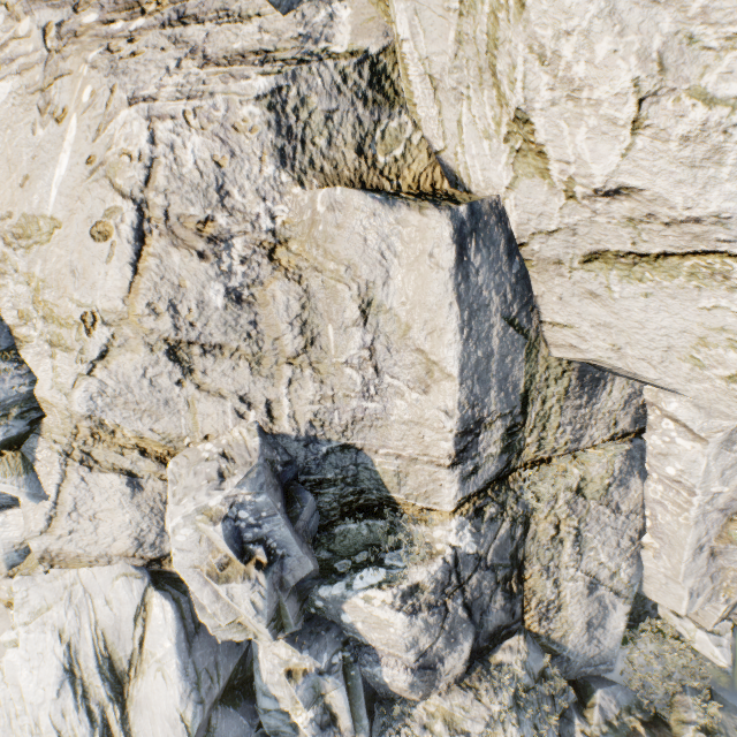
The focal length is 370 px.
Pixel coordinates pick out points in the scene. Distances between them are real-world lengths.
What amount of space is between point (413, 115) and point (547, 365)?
474 cm

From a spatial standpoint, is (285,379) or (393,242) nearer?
(393,242)

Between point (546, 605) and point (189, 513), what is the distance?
8637mm

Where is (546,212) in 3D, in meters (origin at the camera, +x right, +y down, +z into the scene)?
(2.46, -2.16, 5.09)

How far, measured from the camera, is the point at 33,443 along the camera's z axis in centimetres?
694

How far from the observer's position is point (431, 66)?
4867 mm

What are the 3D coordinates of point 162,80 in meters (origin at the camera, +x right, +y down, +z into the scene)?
(-3.03, -4.25, 5.43)

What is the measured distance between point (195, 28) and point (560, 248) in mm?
6347

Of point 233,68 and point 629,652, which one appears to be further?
point 629,652

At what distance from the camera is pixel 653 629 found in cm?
1023

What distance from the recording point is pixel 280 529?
20.2ft

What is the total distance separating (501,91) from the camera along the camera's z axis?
4387 mm

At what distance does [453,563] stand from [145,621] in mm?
6404

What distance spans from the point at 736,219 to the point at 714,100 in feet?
3.98

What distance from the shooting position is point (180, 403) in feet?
21.7

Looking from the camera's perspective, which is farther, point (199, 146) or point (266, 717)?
point (266, 717)

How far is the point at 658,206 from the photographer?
13.9 feet

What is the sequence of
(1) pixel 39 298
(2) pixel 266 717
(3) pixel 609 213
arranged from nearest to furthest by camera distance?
(3) pixel 609 213, (1) pixel 39 298, (2) pixel 266 717

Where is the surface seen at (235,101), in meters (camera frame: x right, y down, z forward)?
(-1.92, -3.85, 5.32)

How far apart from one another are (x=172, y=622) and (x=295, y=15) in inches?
421

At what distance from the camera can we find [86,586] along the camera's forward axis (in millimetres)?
7594

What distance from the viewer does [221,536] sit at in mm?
5609

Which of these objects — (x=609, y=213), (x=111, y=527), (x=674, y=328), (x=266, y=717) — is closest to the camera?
(x=609, y=213)
